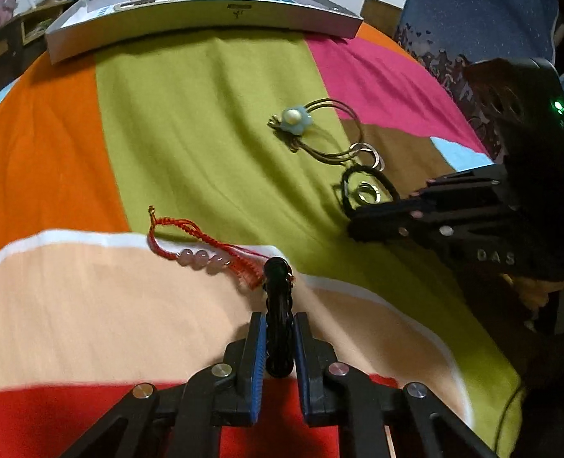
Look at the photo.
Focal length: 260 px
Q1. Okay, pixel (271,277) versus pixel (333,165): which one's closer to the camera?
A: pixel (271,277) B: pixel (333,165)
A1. A

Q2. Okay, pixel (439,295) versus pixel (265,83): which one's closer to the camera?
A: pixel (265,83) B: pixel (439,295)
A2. B

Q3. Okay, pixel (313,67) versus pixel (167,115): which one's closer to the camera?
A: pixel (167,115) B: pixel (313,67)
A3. A

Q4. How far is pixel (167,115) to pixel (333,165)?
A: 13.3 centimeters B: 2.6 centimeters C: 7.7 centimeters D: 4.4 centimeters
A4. A

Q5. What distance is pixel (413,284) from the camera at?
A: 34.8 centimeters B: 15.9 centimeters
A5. B

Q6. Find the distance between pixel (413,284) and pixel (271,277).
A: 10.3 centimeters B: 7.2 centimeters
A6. A

